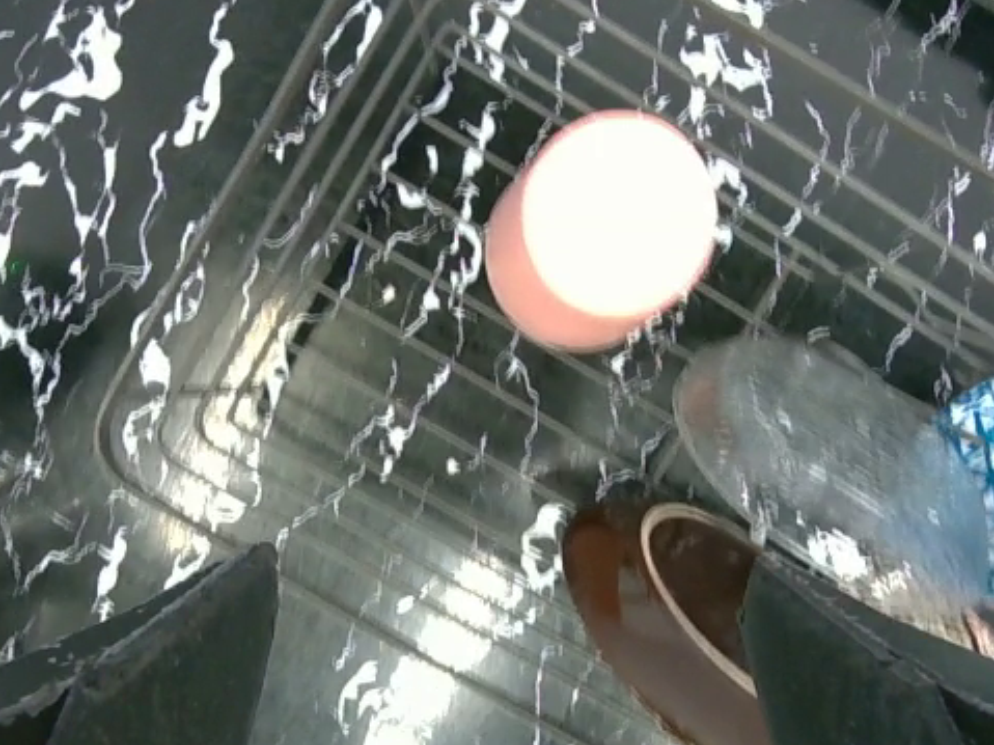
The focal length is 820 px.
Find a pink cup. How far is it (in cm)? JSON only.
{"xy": [602, 229], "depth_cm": 24.7}
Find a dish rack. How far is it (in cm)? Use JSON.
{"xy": [326, 395], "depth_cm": 40.4}
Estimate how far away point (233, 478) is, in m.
0.408
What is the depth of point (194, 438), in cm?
40.5
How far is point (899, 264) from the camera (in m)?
0.405
